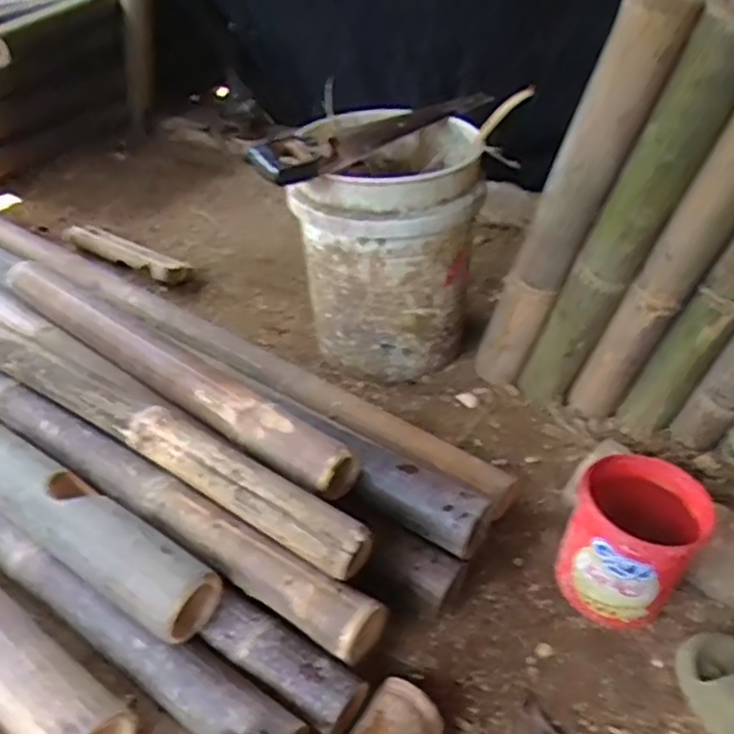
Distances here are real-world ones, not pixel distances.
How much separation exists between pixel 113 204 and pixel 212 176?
24.5 cm

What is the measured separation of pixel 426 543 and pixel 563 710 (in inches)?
8.86

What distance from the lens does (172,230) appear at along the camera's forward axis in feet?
5.238

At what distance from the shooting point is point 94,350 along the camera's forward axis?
1004 mm

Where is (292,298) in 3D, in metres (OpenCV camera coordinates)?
(-0.146, -0.133, 1.357)

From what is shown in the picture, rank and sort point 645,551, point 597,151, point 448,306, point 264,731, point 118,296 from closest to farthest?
point 264,731 < point 645,551 < point 597,151 < point 448,306 < point 118,296

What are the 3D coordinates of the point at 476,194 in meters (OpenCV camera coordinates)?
(0.158, -0.249, 1.009)

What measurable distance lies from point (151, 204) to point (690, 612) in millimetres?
1422

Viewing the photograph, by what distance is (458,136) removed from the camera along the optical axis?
1.099 metres

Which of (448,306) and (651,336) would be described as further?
(448,306)

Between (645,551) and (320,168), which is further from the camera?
(320,168)

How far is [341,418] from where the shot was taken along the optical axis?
1.010m

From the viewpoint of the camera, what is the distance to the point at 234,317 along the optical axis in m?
1.299

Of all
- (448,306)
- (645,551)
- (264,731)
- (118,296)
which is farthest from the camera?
(118,296)

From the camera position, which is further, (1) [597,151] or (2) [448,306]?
(2) [448,306]

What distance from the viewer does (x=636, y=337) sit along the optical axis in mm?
992

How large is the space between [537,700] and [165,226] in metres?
1.280

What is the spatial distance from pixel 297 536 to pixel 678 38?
62.7 centimetres

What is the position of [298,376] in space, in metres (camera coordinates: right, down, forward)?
(-0.104, 0.014, 1.068)

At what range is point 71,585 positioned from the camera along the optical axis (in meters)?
0.768

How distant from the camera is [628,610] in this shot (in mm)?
804

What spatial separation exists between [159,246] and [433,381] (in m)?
0.752

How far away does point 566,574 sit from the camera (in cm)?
84.2
